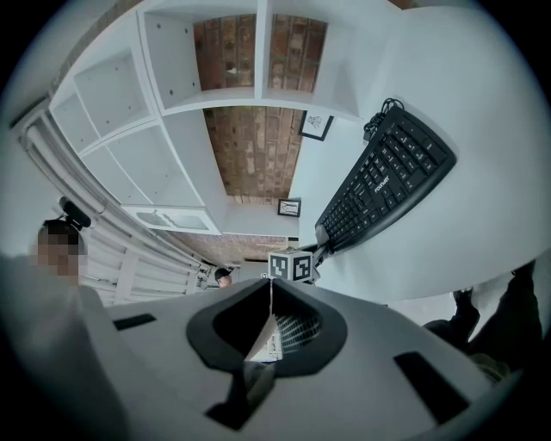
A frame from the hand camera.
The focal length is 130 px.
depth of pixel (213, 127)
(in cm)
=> Approx. 52.9 cm.
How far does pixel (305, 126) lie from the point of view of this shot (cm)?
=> Approx. 44.6 cm.
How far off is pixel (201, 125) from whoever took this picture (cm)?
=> Approx. 42.7 cm.
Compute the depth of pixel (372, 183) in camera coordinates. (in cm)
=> Approx. 21.0 cm.
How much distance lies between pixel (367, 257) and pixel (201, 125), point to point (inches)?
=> Approx. 27.7 in.
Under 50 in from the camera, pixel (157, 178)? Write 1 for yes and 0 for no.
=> 1
